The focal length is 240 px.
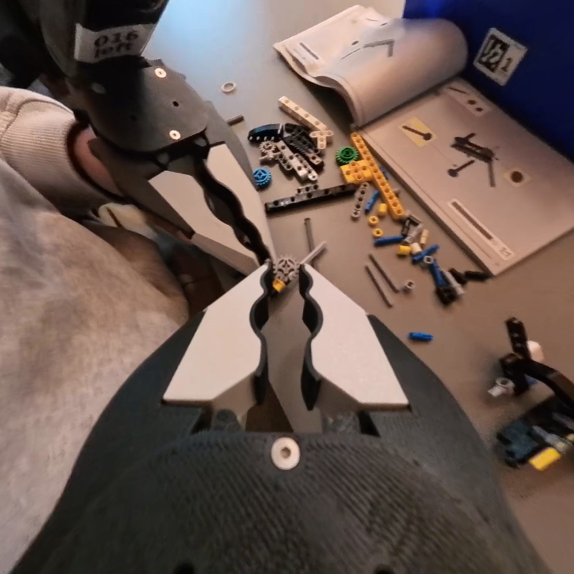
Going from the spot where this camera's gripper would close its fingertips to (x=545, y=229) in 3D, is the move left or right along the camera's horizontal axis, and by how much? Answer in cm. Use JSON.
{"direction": "right", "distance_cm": 21.2}

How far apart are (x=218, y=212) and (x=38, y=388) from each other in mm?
161

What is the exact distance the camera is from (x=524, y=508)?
14.9 centimetres

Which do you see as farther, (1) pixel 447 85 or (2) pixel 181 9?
(2) pixel 181 9

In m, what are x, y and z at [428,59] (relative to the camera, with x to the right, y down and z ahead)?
(0.137, -0.220, 0.233)

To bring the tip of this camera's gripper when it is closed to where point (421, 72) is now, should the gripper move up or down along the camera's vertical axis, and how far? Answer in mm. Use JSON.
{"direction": "up", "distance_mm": 195}

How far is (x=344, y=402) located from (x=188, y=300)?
191mm

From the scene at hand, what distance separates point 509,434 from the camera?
150 millimetres

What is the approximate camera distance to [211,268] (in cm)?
22.9

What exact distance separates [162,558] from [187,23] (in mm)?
528

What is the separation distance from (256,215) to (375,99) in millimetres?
176

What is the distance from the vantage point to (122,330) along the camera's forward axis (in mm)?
169

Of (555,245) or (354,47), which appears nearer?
(555,245)

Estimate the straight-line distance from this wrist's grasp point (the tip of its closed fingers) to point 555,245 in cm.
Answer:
22.4

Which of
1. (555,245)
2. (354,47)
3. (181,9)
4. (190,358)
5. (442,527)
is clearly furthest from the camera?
(181,9)

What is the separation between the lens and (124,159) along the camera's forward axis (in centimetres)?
14.4

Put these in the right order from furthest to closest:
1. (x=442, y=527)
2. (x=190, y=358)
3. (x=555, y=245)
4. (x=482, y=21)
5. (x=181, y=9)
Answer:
(x=181, y=9) > (x=482, y=21) > (x=555, y=245) > (x=190, y=358) > (x=442, y=527)

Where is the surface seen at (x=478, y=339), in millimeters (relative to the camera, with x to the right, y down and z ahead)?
(144, 39, 181)

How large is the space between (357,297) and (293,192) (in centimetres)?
12.1

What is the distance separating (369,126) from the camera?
24.8 cm

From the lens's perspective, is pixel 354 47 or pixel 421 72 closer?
pixel 421 72

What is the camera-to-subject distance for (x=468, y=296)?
0.628ft

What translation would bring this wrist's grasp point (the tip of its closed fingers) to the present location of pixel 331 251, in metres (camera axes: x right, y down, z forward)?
(0.040, -0.018, 0.063)

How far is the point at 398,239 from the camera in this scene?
0.21 m

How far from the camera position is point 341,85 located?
0.23 metres

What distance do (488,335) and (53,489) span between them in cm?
28.8

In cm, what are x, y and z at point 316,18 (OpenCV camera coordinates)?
(3.8, -35.4, 31.7)
